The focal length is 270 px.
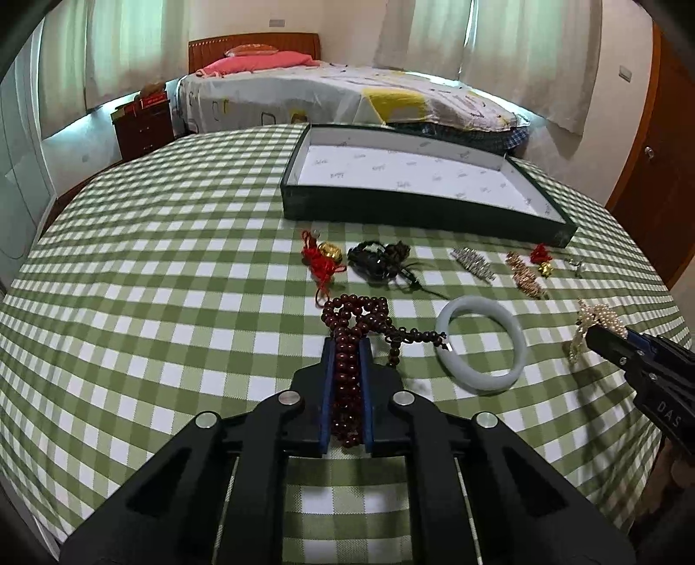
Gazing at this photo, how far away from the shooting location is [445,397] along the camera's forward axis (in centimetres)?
13.2

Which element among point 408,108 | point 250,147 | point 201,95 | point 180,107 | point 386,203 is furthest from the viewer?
point 180,107

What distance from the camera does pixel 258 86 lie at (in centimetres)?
71.0

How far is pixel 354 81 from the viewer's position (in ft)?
2.001

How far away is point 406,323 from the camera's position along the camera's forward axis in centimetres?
16.6

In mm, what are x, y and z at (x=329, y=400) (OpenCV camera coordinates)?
(-6, 37, 77)

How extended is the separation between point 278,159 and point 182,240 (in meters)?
0.183

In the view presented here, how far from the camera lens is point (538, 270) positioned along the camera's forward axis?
216 millimetres

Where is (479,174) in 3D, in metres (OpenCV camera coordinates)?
(0.206, -0.166, 0.358)

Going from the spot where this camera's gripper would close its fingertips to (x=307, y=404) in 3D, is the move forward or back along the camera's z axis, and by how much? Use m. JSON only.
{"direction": "back", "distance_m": 0.055}

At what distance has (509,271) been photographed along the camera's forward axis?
0.210 metres

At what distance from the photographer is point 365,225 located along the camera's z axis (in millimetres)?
233

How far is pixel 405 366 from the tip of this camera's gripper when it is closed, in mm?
39

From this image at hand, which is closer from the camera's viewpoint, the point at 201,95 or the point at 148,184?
the point at 148,184

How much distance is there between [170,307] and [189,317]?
0.067ft

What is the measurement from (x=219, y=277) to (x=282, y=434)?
0.145 m

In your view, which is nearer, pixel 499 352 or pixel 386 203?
pixel 499 352

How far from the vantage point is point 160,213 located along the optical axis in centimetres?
23.1

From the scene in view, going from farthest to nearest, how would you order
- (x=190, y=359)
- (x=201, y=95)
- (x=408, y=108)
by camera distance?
(x=201, y=95) → (x=408, y=108) → (x=190, y=359)

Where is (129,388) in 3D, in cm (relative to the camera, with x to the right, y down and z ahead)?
(-13.2, 6.5, 11.2)

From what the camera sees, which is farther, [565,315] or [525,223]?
[525,223]

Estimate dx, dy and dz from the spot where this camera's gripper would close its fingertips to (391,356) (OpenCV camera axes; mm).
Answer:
(24, 6, 8)

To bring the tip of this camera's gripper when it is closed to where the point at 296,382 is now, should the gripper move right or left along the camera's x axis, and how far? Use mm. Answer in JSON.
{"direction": "left", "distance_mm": 17}

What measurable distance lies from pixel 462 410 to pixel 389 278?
0.339 feet

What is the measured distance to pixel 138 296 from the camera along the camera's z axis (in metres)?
0.158

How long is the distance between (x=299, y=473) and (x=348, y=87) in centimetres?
67.2

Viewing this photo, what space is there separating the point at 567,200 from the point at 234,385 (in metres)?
0.596
